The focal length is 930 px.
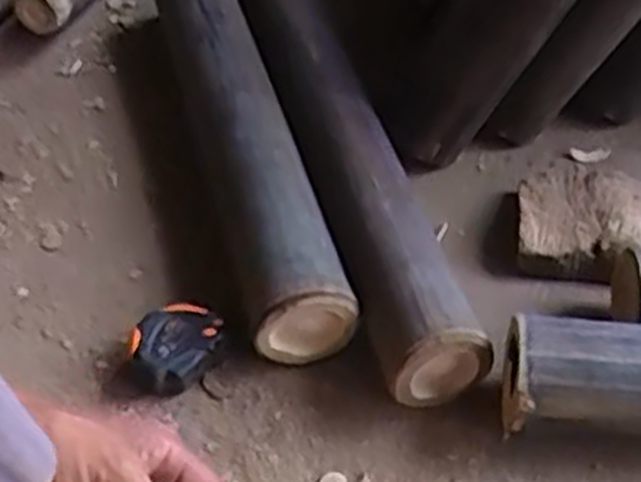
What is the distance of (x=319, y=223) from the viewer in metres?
0.705

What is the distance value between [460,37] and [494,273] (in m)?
0.335

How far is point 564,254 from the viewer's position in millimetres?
726

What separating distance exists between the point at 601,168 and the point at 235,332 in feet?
1.122

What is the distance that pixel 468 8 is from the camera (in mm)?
955

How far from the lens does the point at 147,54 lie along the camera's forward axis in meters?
0.937

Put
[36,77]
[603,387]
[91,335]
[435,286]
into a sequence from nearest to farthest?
[603,387] → [435,286] → [91,335] → [36,77]

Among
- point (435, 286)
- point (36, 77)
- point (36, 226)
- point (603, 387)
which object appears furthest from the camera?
point (36, 77)

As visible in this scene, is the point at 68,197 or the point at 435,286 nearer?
the point at 435,286

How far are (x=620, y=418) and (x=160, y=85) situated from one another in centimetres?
52.9

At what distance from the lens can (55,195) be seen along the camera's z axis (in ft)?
2.704

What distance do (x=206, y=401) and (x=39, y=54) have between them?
45.6 cm

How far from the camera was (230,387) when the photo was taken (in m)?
0.684

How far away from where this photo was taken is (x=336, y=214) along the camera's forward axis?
2.392ft

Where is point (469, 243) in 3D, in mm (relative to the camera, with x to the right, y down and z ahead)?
(126, 2, 774)

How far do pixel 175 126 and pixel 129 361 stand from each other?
249mm

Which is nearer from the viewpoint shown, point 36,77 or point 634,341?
point 634,341

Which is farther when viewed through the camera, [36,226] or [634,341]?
[36,226]

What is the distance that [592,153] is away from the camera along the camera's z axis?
82.0cm

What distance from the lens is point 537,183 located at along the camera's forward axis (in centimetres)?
79.5

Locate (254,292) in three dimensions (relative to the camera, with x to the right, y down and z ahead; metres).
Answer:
(-0.047, 0.038, 0.675)

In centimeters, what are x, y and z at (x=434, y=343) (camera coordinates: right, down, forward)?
(7.5, 6.8, 60.8)

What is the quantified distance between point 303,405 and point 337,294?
90 millimetres
